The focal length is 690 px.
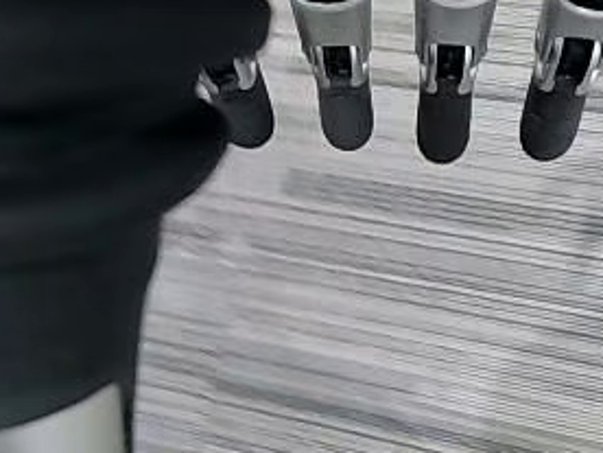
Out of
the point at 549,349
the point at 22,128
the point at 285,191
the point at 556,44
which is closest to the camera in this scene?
the point at 22,128

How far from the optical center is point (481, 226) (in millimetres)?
625

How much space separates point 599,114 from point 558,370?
9.35 inches

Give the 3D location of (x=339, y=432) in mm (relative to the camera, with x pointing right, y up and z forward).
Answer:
(34, -188, 617)

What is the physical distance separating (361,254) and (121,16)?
24.06 inches

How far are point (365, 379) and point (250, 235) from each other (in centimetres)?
19.0

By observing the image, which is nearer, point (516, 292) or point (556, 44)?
point (556, 44)

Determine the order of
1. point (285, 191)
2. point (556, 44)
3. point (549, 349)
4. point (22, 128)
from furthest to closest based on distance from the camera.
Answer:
point (285, 191) → point (549, 349) → point (556, 44) → point (22, 128)

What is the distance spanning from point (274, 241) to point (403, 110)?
18.1cm

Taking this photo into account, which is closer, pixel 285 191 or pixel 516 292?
pixel 516 292

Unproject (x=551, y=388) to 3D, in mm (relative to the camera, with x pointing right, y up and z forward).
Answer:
(214, -137, 560)

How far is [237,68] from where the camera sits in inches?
5.29

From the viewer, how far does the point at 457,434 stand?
22.72 inches

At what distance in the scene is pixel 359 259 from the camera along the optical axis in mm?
658

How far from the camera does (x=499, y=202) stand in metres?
0.627

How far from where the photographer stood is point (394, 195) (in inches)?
26.15

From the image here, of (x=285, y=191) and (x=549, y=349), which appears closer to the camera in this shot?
(x=549, y=349)

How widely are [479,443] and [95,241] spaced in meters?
0.567

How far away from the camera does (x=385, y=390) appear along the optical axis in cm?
61.3

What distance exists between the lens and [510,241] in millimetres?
612

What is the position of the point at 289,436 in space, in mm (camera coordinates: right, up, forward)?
(-12, -195, 633)

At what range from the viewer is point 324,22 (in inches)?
6.29

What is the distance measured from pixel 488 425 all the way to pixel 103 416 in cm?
55.2
